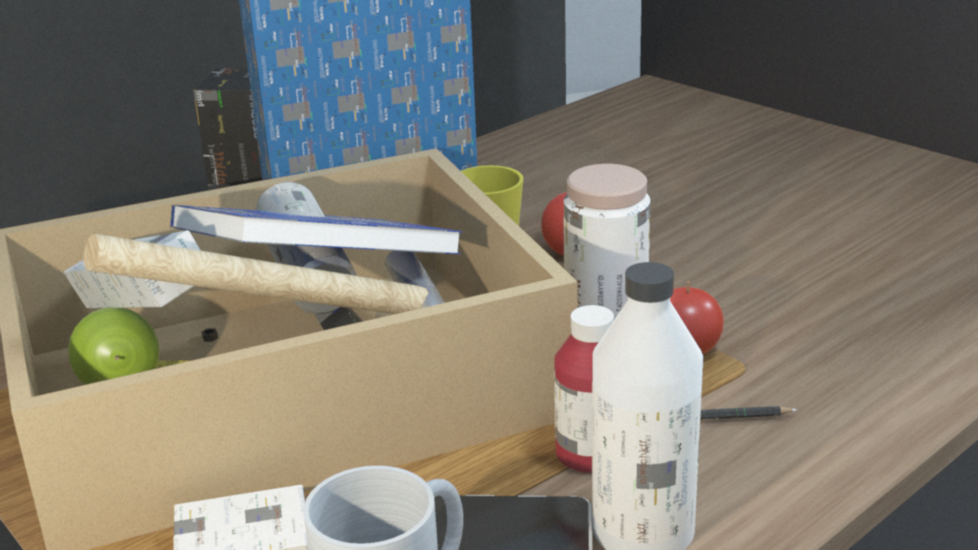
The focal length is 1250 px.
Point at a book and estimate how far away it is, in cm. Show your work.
Pixel: (312, 230)
Opposite edges: (170, 220), (457, 241)
Span in pixels = √((457 − 170)² + (241 − 220)²) = 288 px
Real span ≈ 22.7 cm
Depth = focal length × real span ÷ span in pixels = 1250 × 22.7 ÷ 288 = 98.5 cm
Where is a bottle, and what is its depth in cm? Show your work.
Pixel: (646, 420)
Opposite edges: (592, 405), (699, 406)
Span in pixels = √((699 − 592)² + (406 − 405)²) = 107 px
Real span ≈ 6.8 cm
Depth = focal length × real span ÷ span in pixels = 1250 × 6.8 ÷ 107 = 79.4 cm
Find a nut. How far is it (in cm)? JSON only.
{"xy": [209, 334], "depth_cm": 110.0}
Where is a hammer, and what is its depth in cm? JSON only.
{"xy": [266, 275], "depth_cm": 89.9}
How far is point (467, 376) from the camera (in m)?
0.92
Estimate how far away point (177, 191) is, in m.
1.46
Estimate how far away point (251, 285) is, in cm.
89.4
